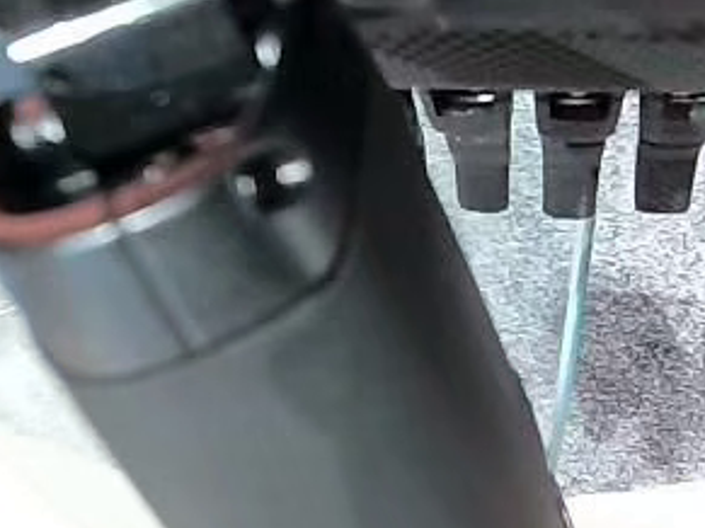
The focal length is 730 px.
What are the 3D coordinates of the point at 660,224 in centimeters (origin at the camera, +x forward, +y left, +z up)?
(56.2, -24.6, 3.3)

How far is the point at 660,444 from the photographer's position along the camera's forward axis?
2.058ft

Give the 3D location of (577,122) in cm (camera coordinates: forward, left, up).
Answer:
(15.3, -4.8, 3.1)

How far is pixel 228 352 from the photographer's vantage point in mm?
63

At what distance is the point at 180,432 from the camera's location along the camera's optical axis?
67 millimetres

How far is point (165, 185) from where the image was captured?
59 mm

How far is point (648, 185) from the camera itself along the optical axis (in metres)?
0.17

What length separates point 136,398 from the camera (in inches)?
2.59

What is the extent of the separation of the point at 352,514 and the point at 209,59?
43mm

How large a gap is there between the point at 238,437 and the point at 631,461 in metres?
0.67

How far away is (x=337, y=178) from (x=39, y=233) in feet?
0.07

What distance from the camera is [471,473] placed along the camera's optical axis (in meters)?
0.08

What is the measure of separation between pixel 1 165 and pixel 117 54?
0.01 meters

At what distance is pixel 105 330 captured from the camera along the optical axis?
62 millimetres

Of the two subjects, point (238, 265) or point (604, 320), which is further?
point (604, 320)

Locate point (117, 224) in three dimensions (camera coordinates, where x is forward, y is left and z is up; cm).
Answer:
(5.8, 1.7, 0.3)

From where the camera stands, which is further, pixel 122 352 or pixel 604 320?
pixel 604 320

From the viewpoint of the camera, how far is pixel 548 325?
2.136ft

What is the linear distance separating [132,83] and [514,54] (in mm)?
38

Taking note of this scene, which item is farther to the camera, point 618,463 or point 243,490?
point 618,463
